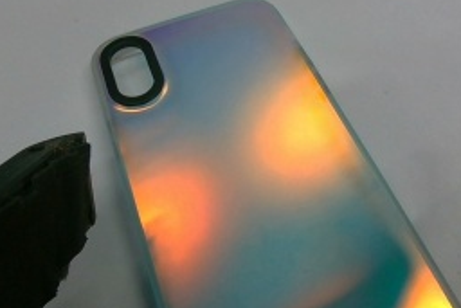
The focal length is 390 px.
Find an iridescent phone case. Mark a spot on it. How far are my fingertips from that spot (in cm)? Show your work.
Where the fingertips would meet: pixel (281, 161), depth ≈ 11.4 cm
Iridescent phone case: pixel (287, 265), depth ≈ 11.0 cm
Ahead = object depth − fingertip depth = 11.0 − 11.4 = -0.4 cm
Right of the fingertips ≈ 0.1 cm
Down from the fingertips ≈ 2.9 cm
Distance = √(ahead² + right² + down²) = √((-0.4)² + 0.1² + 2.9²) = 2.9 cm
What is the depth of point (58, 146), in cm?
7.6
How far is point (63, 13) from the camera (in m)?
0.166
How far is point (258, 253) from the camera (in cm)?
11.1
